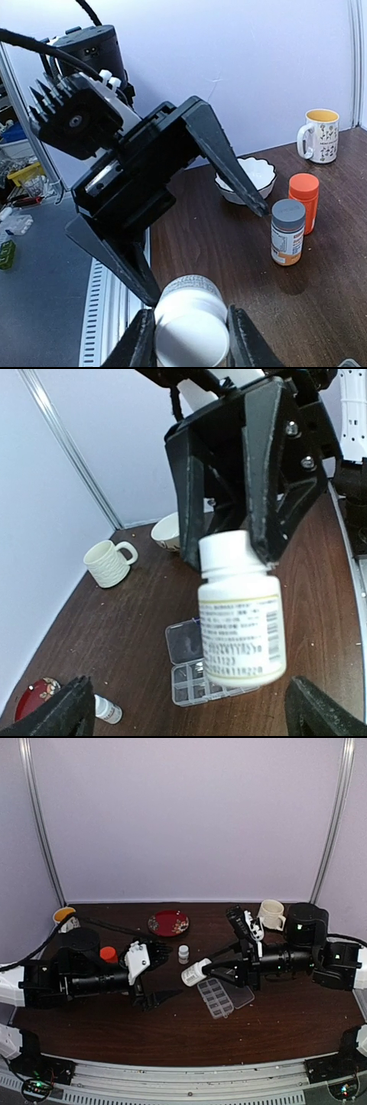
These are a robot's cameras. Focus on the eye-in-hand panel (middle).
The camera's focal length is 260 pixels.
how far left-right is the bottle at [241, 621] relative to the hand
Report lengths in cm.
right by 1.7 cm
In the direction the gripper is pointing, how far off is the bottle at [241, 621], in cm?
0.7 cm
